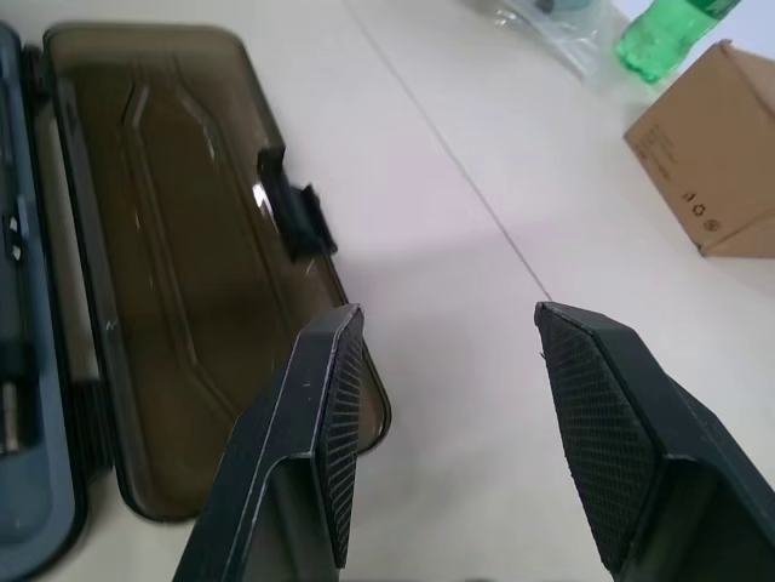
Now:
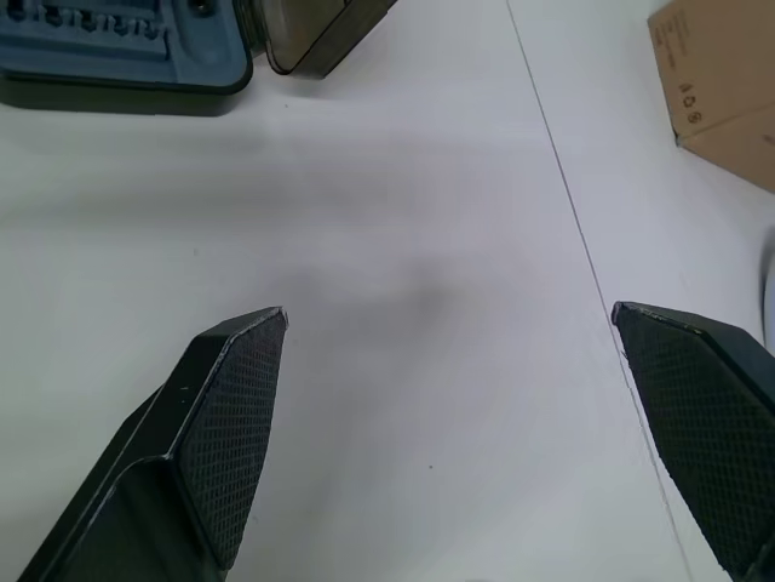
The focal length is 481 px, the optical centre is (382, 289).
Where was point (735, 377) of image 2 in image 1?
on the gripper
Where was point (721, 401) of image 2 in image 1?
on the gripper
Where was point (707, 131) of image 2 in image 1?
[732, 235]
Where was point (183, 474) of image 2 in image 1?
on the gripper
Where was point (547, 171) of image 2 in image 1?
hidden
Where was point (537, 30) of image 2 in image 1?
[509, 204]
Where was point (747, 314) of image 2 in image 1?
out of view
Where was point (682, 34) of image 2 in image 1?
[665, 145]
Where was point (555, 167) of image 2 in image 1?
hidden
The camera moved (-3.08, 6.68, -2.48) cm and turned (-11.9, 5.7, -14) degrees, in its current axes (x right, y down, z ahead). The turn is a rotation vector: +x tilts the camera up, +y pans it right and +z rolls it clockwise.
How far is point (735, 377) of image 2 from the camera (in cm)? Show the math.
Same point in image 1: it moves with the camera, so can't triangulate
Depth ≈ 6.5 cm
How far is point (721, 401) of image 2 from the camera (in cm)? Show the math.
Same point in image 1: it moves with the camera, so can't triangulate
Depth ≈ 6.8 cm
